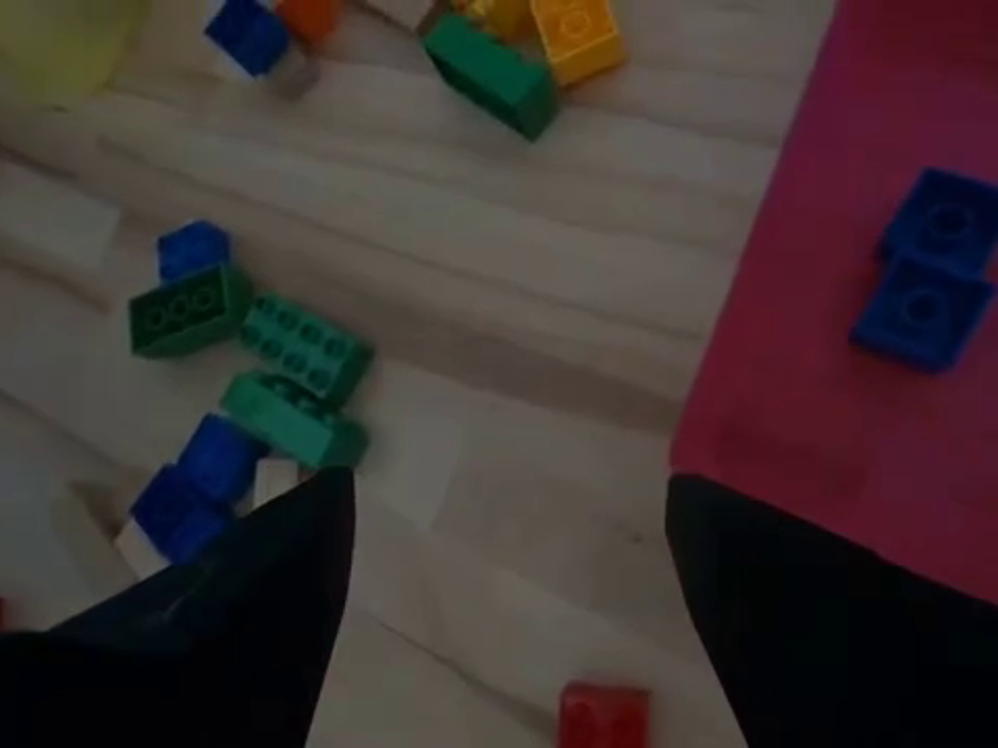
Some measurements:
Imagine a barrier running down the left edge of the frame. Which would be nearer to it sideways, the green studded brick at x=271, y=406 or the small blue brick at x=917, y=323? Answer: the green studded brick
With a left-right mirroring error, which side of the gripper would the small blue brick at x=917, y=323 show up on in the camera image, left or right? Answer: left
Relative to the green studded brick at x=271, y=406, is the camera's pointing error a leftward one? Answer: no
